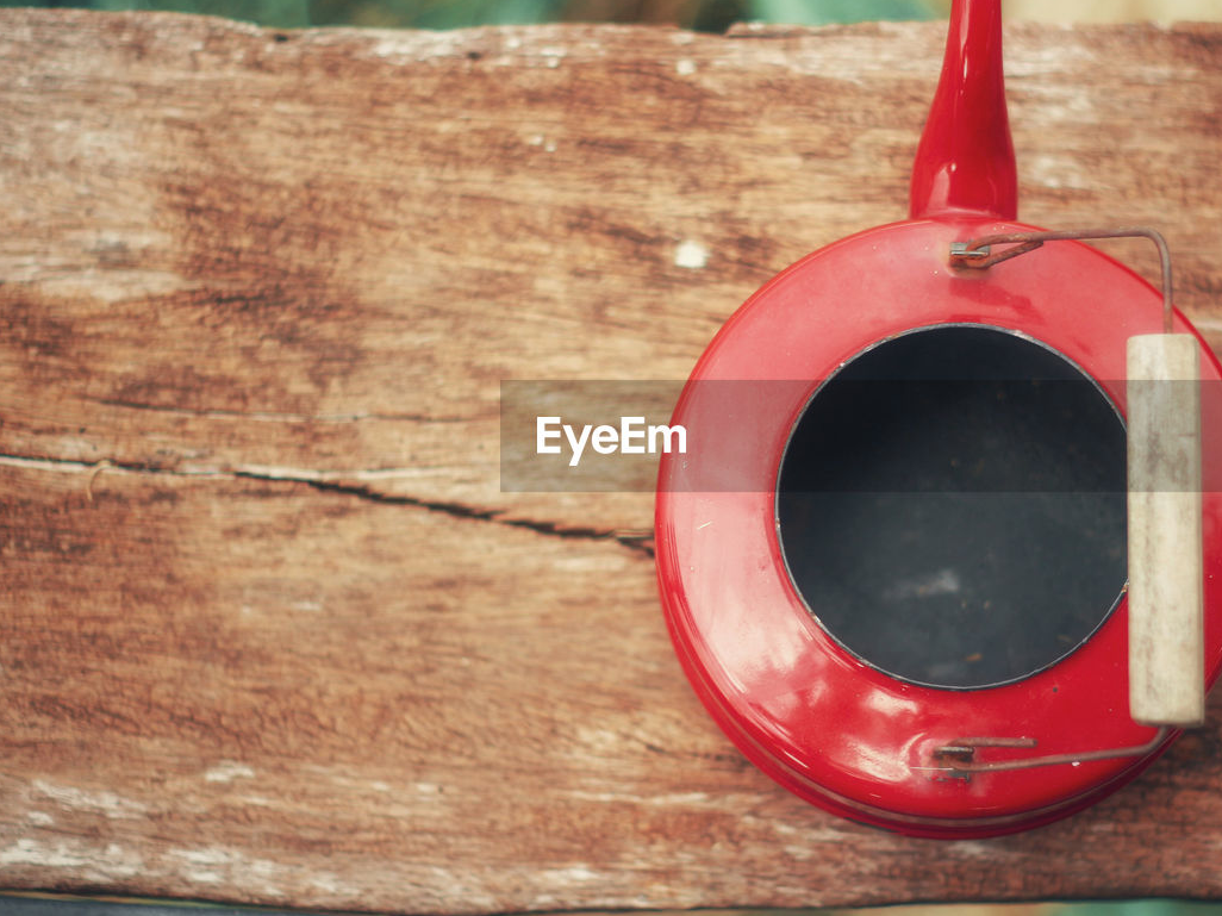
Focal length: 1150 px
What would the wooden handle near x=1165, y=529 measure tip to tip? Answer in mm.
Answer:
close to 95 millimetres
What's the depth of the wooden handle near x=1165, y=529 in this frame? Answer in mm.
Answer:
Looks like 280 millimetres.
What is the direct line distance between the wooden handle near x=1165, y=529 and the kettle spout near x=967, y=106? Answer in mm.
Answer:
Around 144 millimetres, point to point.
